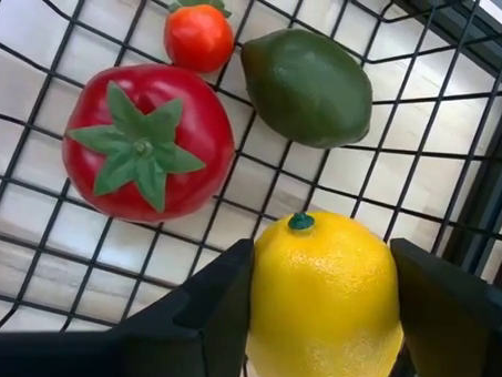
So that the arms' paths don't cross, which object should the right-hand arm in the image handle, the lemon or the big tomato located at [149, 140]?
the lemon
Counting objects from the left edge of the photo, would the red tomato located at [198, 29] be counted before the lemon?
yes
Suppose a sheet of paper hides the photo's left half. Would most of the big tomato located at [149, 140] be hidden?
yes
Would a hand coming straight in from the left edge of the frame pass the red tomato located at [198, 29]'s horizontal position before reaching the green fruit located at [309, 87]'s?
yes
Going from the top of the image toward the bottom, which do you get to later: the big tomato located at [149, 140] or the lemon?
the lemon
